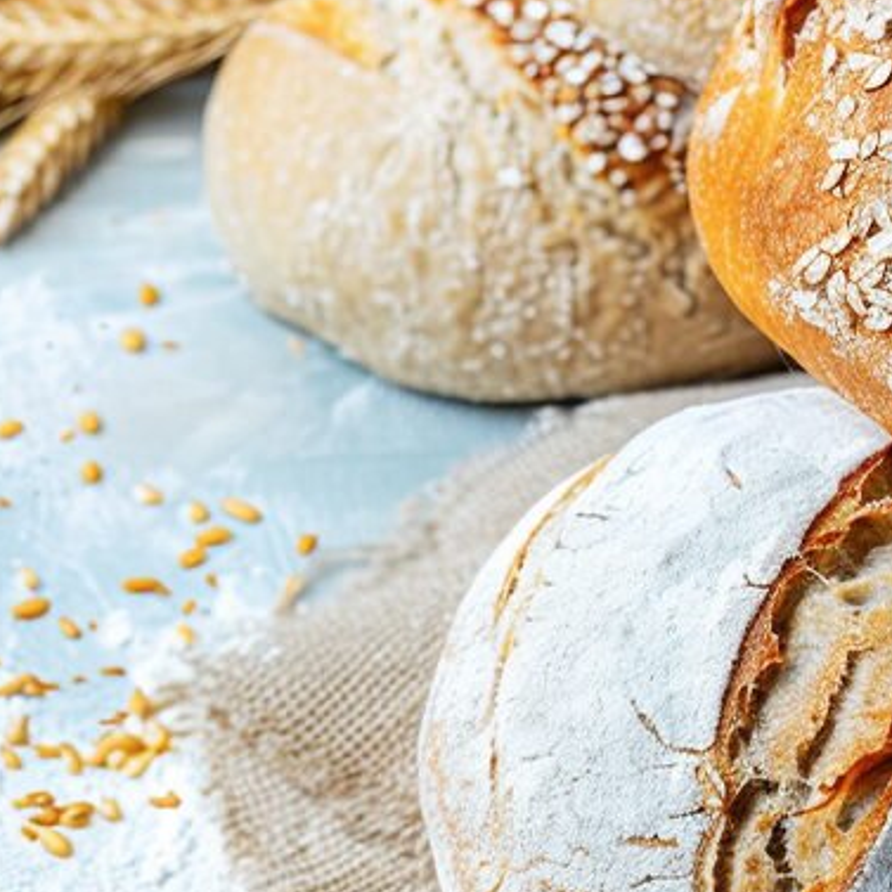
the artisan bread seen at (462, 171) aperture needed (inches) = 4.6
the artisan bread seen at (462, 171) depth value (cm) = 84.0
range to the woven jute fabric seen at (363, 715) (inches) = 29.0
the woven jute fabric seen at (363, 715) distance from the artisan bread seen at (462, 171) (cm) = 17.2
